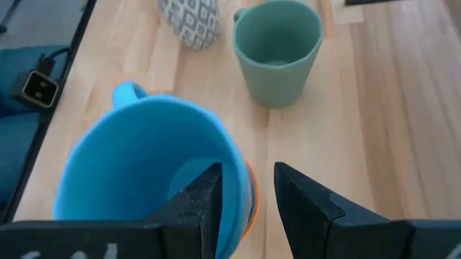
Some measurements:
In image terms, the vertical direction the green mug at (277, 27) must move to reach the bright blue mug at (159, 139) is down.
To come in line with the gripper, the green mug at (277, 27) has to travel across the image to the left.
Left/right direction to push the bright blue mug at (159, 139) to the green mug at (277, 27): right.
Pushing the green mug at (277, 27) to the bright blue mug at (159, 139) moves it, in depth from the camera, closer
